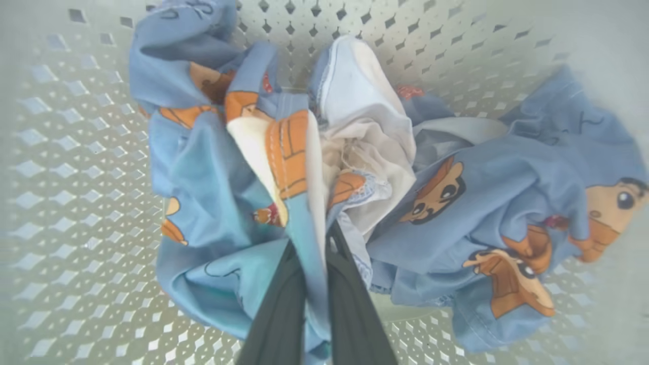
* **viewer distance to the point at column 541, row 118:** 123 millimetres
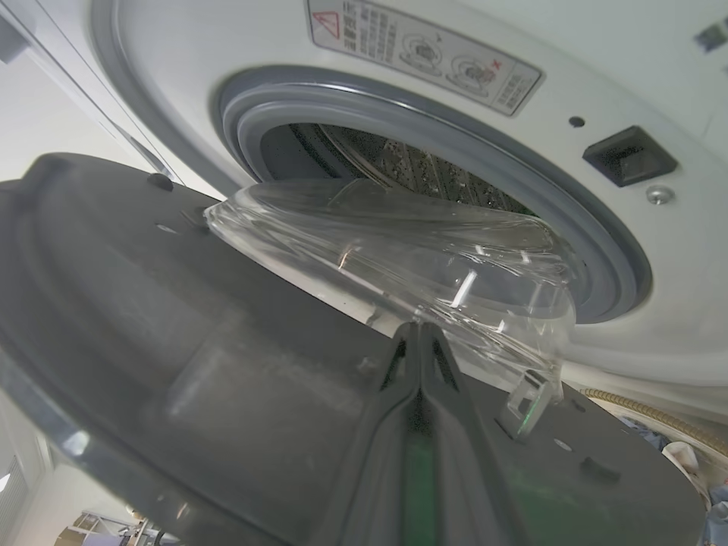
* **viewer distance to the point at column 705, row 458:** 331 millimetres
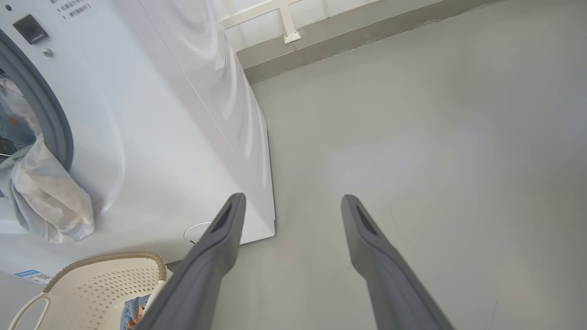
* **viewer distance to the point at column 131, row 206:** 355 millimetres
